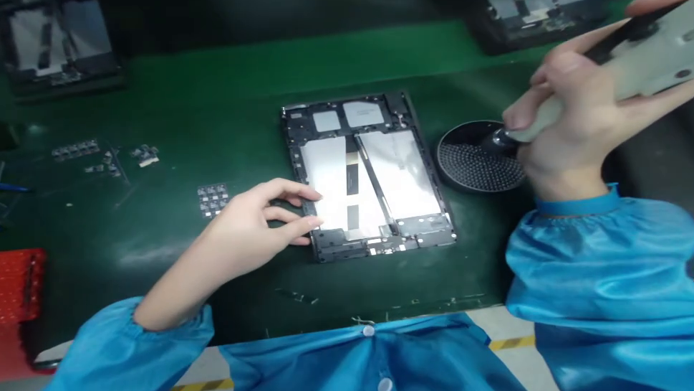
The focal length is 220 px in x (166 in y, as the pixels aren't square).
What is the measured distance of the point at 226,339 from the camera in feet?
0.690

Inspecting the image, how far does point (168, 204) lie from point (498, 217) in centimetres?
40.1

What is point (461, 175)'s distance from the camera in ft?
0.938

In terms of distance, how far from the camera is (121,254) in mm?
237

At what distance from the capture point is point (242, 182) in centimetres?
27.1

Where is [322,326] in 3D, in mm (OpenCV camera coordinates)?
(-28, 191, 226)

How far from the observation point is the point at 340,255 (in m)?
0.227

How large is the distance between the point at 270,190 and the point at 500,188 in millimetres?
262

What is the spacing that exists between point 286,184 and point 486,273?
0.261 m

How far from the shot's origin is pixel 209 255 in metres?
0.154

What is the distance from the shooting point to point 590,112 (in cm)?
16.2

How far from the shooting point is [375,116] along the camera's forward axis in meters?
0.286

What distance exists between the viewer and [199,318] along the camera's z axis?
0.182 metres

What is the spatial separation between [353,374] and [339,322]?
0.100m

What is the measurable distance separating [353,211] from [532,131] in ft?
0.585

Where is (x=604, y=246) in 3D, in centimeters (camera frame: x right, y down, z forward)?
(20.8, 5.6, 19.9)

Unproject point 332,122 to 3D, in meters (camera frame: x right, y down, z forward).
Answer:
(-0.020, -0.111, 0.278)
